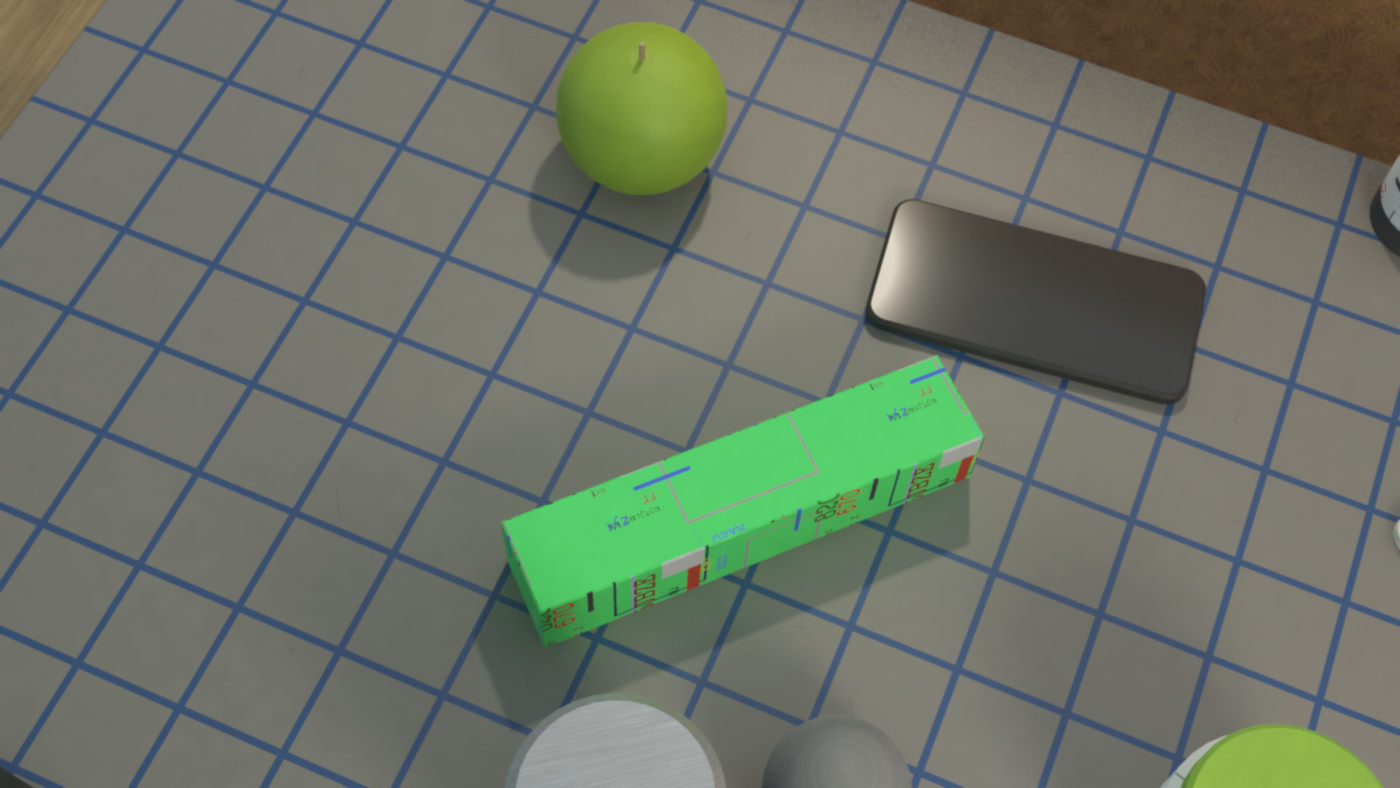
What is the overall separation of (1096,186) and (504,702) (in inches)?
14.53

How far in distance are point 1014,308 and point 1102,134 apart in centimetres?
11.6

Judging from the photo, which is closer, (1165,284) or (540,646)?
(540,646)

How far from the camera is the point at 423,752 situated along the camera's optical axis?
706 millimetres

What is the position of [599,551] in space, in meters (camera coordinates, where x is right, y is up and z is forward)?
(-0.040, -0.062, 0.706)

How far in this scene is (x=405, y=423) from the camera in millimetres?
774

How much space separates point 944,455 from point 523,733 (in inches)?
8.03

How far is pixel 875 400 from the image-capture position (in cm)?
74.2

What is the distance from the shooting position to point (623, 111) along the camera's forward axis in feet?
2.548

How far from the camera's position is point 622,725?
1.967ft

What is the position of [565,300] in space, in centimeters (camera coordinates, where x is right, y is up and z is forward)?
(-6.1, 4.2, 80.6)

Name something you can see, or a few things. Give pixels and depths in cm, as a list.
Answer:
- phone (1038, 301): 80.4 cm

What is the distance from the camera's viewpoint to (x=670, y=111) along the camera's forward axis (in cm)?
77.9

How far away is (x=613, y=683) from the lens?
2.367 ft

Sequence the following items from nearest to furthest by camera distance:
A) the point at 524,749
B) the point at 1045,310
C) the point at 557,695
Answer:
the point at 524,749
the point at 557,695
the point at 1045,310

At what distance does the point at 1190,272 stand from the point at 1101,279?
0.136 feet

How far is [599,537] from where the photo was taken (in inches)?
27.93
